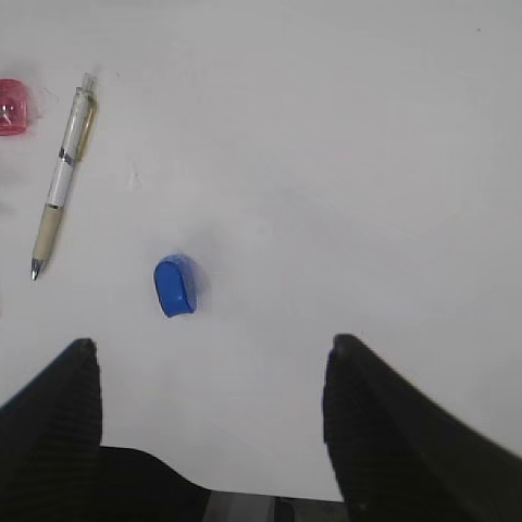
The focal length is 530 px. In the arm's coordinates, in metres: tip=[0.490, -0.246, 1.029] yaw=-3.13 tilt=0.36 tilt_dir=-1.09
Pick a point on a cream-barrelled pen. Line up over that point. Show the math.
Cream-barrelled pen: at (61, 179)
Going straight down, the gripper lands at: (263, 240)
Gap right in the image ≈ -0.141 m
Gap up in the image ≈ 0.042 m
Image right, in the arm's axes = (cos(yaw), sin(yaw)) = (cos(-3.13), sin(-3.13)) = (-1.000, -0.012)
Image up, in the arm's axes = (-sin(yaw), cos(yaw)) = (0.012, -1.000)
Move = gap right × image right + gap up × image up = -0.141 × (-1.000, -0.012) + 0.042 × (0.012, -1.000) = (0.142, -0.040) m
Goal = tip + move = (0.490, -0.246) + (0.142, -0.040) = (0.632, -0.286) m
Length of the move = √(0.142² + (-0.040)²) = 0.148 m
Lined up before the move (within 0.02 m)? 0.148 ≥ 0.02, so no
